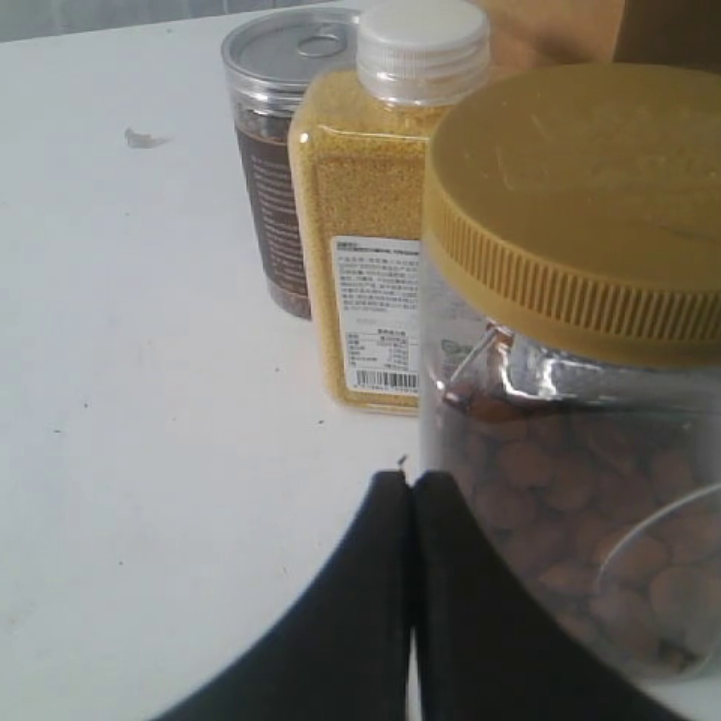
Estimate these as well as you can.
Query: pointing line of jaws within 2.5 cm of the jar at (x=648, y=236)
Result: no
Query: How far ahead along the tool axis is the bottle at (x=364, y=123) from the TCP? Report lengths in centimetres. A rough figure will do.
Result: 13
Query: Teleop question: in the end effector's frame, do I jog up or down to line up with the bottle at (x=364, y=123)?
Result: up
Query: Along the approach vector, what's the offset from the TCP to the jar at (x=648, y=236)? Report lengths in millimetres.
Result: 29
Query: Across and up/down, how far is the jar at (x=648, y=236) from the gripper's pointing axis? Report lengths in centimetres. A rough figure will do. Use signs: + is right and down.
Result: [4, -4]
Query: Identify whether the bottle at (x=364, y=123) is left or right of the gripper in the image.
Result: left
